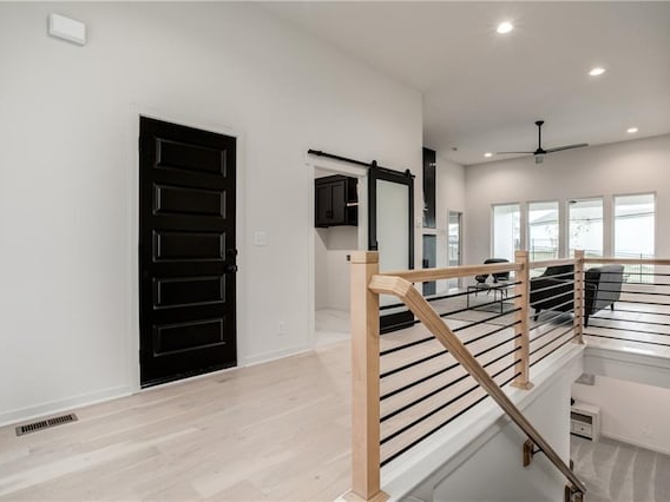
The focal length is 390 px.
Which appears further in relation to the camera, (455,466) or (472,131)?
(472,131)

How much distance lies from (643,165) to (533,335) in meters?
5.55

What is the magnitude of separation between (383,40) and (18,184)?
3.49 metres

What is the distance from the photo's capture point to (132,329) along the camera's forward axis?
2.75 meters

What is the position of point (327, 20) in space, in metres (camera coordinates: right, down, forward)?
(-0.07, -2.20, 3.76)

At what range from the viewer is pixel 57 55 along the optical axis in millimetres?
2453

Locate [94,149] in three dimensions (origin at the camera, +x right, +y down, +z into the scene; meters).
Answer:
(-1.58, -0.67, 2.60)

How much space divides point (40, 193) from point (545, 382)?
3583mm

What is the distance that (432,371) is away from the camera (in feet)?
10.1

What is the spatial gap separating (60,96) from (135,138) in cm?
47

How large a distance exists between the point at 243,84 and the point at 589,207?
7889 mm

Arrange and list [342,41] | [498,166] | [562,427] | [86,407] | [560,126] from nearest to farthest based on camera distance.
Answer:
[86,407] → [562,427] → [342,41] → [560,126] → [498,166]

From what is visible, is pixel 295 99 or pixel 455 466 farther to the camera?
pixel 295 99

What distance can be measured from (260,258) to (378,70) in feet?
9.25

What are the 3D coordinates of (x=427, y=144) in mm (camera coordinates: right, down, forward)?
(1937, -2232, 8228)

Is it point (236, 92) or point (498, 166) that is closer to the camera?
point (236, 92)

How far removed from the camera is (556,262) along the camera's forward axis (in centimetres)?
308

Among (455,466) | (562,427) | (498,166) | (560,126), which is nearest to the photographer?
(455,466)

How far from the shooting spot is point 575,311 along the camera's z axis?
387 centimetres

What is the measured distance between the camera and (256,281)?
3.50 m

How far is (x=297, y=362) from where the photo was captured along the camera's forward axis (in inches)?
139

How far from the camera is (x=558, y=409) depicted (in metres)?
3.21

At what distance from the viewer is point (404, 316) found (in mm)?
4958
